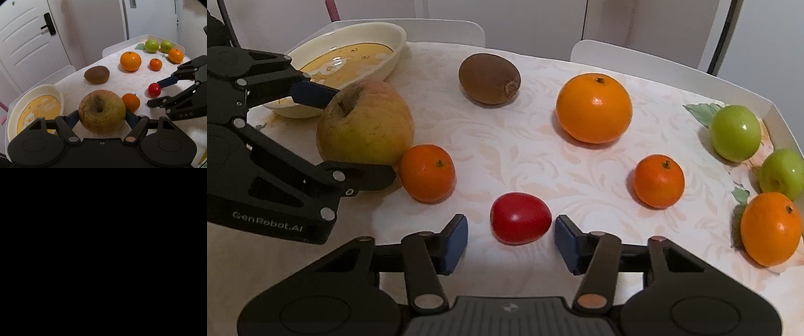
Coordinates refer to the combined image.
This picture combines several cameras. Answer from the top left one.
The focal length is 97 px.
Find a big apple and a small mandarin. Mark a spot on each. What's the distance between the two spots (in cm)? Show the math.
Big apple: pixel (102, 111), depth ≈ 12.6 cm
Small mandarin: pixel (131, 102), depth ≈ 17.3 cm
Gap across the image ≈ 5.4 cm
Depth gap = 17.3 - 12.6 = 4.7 cm
Total distance = √(gap across the image² + depth gap²) = √(5.4² + 4.7²) = 7.2 cm
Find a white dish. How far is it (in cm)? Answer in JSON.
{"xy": [38, 107], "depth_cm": 23.1}
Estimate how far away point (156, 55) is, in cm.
31.1
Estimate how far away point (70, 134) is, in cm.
6.6
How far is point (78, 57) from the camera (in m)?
1.19
